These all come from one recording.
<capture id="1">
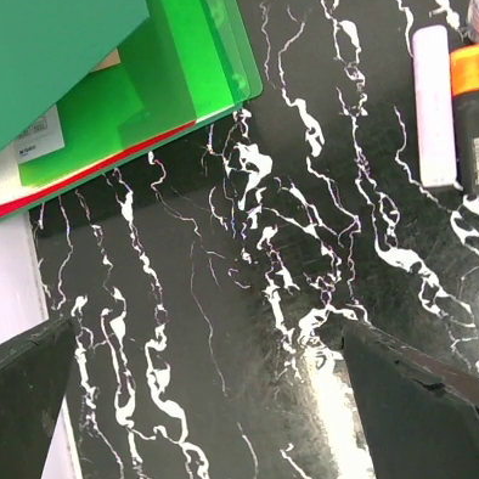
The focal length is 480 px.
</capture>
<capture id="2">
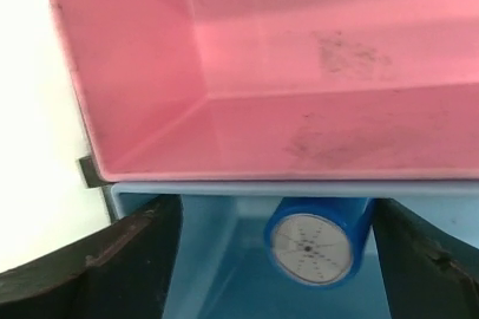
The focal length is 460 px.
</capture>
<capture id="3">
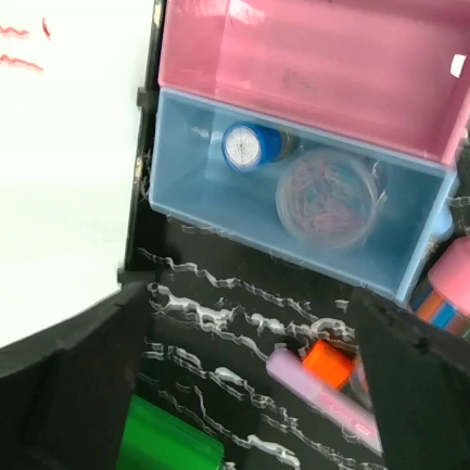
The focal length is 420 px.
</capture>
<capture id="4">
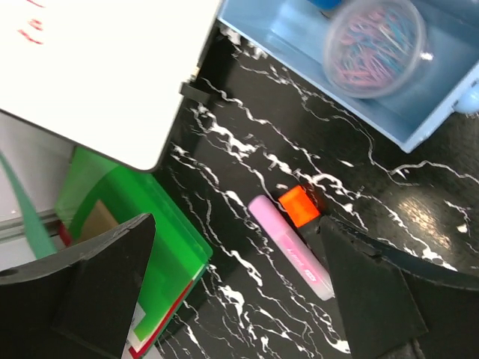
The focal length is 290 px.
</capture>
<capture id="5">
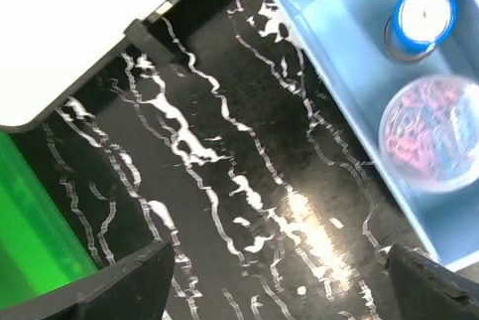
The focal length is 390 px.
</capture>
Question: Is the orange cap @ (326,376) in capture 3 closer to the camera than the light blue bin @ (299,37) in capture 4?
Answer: No

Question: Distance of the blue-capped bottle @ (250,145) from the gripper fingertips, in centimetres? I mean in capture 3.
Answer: 11.5

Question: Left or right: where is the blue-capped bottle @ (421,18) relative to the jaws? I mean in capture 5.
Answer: right

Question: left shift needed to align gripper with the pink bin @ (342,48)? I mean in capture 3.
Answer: No

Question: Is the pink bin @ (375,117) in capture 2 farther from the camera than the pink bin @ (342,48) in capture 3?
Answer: No

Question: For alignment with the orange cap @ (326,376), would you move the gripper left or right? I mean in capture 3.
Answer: right

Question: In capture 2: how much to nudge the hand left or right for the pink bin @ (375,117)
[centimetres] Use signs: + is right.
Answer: 3.1

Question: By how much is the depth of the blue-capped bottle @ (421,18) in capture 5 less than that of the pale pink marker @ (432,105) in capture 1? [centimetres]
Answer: 16.7

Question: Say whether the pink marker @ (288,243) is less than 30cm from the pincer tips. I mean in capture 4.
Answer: Yes

